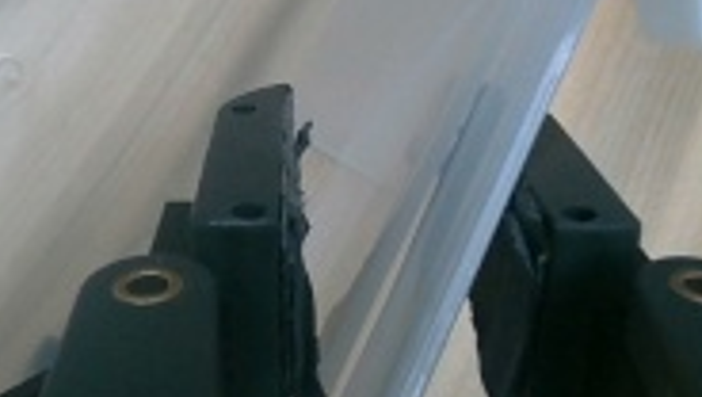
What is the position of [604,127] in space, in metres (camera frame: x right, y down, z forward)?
(0.059, -0.017, 0.197)

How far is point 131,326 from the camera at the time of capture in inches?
2.79

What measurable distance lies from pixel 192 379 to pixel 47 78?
0.120 m

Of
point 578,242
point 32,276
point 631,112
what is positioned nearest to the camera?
point 578,242

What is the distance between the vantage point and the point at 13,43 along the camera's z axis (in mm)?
167

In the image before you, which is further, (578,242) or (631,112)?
(631,112)

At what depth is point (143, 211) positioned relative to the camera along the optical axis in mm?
165

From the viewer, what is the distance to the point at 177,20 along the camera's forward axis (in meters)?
0.176

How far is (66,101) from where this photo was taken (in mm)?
166

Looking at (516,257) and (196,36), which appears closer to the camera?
(516,257)

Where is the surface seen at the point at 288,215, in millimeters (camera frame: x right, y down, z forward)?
(-7, 2, 87)

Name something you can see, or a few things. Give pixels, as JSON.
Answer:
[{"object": "thin clear box wall", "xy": [440, 265]}]

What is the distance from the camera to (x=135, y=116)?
0.555 ft

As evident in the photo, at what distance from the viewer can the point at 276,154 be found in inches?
3.78

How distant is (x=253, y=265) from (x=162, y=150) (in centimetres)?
9.3

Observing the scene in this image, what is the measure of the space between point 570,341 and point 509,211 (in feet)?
0.050

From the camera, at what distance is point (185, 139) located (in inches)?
6.71

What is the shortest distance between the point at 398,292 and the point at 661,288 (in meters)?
0.026
